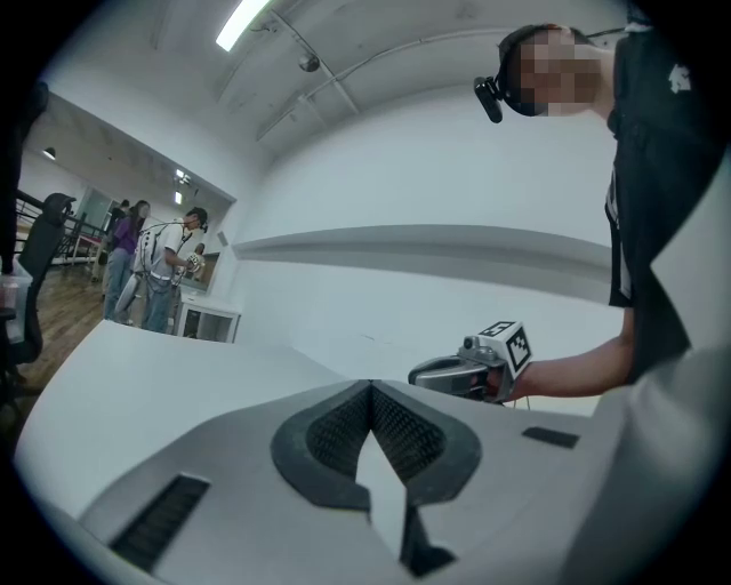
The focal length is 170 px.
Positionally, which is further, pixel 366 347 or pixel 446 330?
pixel 366 347

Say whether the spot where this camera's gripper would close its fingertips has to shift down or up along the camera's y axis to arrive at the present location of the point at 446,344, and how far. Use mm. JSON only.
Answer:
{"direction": "down", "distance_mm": 160}

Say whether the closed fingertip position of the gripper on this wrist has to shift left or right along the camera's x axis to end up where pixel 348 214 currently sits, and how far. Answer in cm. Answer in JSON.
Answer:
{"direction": "left", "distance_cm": 10.7}

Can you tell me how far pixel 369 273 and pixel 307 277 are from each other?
0.481 m

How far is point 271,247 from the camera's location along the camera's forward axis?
1.542 m

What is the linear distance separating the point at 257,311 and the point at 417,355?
138.1cm

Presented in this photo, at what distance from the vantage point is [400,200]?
74.1 centimetres

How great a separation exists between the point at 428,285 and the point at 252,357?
2.925ft

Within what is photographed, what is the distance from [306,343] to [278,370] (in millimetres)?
345

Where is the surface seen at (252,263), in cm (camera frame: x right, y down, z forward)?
(-125.2, -32.0, 167.5)

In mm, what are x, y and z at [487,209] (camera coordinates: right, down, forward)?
(454, -314, 538)

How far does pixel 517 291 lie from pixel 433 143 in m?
0.889

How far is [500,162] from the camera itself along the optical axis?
1.790 ft

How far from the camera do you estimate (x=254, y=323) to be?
1365 mm

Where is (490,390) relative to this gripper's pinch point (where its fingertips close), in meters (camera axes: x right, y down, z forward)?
(0.172, 0.090, 0.090)

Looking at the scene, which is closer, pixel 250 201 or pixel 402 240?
pixel 402 240

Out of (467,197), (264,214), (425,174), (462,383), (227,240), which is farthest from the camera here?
(227,240)

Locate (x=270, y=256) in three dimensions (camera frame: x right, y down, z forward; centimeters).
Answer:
(-93.1, -34.6, 150.7)

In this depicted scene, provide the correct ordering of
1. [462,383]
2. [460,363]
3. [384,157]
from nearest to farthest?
[462,383] < [460,363] < [384,157]

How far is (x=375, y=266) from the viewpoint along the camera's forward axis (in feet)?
2.982

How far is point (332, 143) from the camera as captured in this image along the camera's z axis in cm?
131.4

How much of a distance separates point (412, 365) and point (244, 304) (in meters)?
1.691

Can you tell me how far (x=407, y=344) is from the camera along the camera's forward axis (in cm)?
73.0

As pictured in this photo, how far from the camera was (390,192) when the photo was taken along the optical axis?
78.7 centimetres

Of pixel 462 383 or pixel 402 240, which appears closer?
pixel 462 383

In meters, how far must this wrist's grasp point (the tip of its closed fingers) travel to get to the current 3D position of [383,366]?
0.710

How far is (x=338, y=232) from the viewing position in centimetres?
92.4
